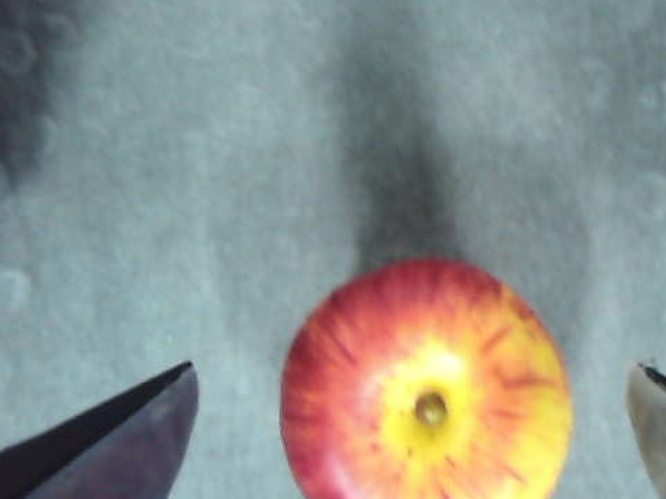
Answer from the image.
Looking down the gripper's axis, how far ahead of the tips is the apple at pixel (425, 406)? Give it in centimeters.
0.7 cm.
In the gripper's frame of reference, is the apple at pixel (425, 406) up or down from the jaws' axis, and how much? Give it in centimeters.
I'd say 1.2 cm down.
